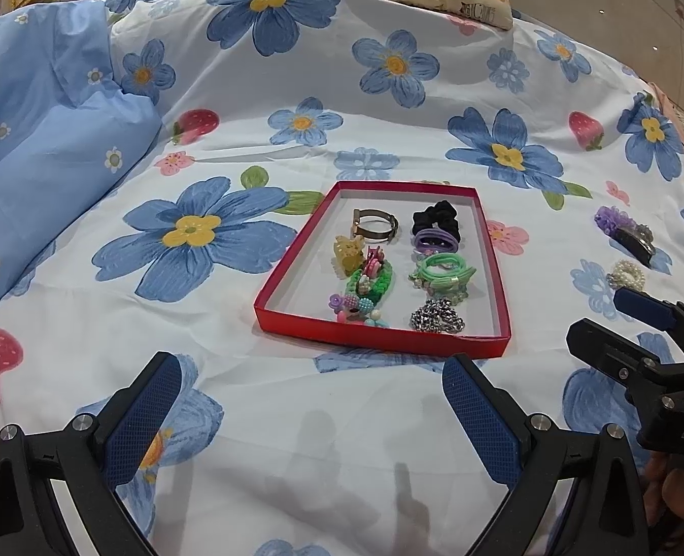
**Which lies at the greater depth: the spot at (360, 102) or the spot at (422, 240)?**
the spot at (360, 102)

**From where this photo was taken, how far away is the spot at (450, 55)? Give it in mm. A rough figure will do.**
505 millimetres

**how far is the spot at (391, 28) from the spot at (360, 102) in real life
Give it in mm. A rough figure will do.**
180 millimetres

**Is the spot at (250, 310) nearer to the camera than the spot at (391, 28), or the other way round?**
the spot at (250, 310)

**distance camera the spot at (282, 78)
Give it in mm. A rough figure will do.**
525 millimetres

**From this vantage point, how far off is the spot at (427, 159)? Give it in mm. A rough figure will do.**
516 millimetres

